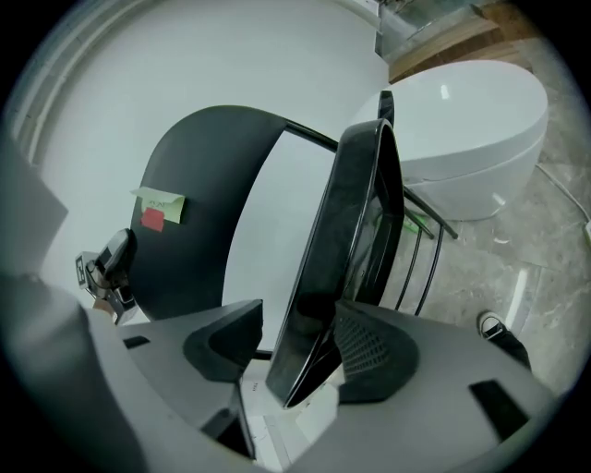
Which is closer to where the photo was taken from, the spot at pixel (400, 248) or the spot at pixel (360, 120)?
The spot at pixel (360, 120).
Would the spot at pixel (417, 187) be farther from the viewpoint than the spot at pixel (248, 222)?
No.
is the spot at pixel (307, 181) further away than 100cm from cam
No.
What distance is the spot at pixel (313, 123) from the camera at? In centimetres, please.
56.4cm.
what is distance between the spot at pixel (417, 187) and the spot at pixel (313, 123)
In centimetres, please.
53.6cm.
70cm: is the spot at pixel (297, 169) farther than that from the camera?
No.
